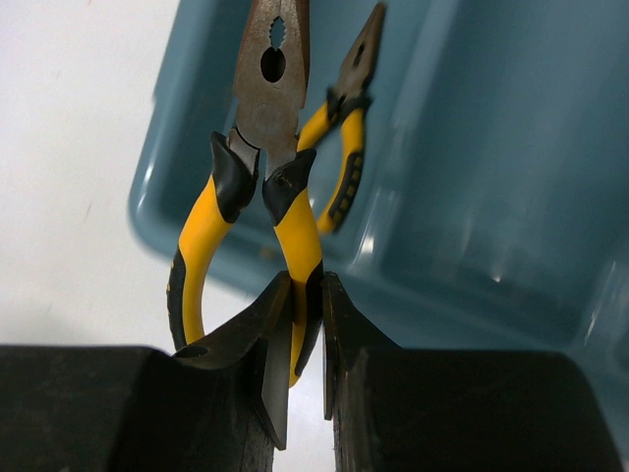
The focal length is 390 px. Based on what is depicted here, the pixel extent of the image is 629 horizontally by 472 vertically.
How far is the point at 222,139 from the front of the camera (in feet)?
0.368

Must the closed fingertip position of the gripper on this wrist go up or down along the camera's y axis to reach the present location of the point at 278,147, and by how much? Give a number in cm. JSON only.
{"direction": "up", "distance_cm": 4.3}

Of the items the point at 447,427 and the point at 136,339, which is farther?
the point at 136,339

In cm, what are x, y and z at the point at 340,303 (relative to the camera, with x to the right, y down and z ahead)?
(0.5, 2.0, 10.8)

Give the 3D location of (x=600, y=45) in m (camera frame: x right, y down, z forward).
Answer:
(0.158, -0.106, 0.217)

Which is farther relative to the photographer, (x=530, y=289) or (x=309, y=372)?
(x=309, y=372)

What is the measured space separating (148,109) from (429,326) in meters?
0.288

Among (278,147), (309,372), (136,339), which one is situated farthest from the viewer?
(136,339)

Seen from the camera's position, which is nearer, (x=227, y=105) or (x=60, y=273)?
(x=227, y=105)

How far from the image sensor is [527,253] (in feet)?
0.735

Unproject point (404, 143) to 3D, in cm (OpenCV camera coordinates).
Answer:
(4.0, -4.5, 19.2)

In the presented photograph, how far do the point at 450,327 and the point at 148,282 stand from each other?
24.8cm

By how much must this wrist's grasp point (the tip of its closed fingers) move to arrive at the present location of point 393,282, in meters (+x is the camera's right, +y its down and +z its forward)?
(0.046, 0.009, 0.072)

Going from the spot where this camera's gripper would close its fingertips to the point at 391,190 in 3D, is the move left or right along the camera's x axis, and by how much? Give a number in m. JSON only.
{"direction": "right", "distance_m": 0.043}

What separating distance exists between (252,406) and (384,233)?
0.160m

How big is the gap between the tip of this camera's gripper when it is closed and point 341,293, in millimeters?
34

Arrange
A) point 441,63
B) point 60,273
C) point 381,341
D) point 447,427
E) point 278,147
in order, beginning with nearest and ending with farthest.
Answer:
point 447,427
point 381,341
point 278,147
point 441,63
point 60,273

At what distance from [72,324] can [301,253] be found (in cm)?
32.9

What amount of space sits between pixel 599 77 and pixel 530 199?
0.252 feet

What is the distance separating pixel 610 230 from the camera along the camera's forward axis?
19.5 cm

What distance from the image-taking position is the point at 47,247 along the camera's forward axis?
0.362 meters

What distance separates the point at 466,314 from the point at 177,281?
6.34 inches

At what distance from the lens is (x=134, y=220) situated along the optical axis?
217 millimetres

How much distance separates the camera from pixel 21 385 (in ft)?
0.105

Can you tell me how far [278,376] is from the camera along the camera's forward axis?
94mm

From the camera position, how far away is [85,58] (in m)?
0.352

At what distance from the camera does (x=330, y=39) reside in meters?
0.269
